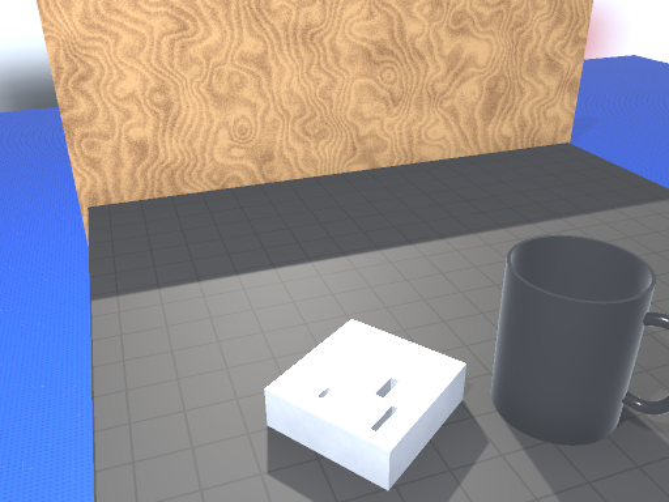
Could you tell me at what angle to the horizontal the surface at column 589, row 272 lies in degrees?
90 deg
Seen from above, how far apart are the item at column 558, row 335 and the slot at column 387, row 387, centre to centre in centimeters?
13.7 centimetres
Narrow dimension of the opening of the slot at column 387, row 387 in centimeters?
0.8 centimetres
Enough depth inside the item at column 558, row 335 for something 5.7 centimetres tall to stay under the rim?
yes
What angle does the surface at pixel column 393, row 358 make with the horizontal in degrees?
0 deg
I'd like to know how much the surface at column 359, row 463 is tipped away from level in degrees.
90 deg
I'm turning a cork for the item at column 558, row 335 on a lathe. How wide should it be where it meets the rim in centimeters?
9.4 centimetres
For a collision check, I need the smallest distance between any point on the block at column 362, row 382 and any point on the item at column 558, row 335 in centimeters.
2.2 centimetres
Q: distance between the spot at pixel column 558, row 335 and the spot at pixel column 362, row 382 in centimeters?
14.4 centimetres
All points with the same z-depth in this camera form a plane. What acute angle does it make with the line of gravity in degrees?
28 deg
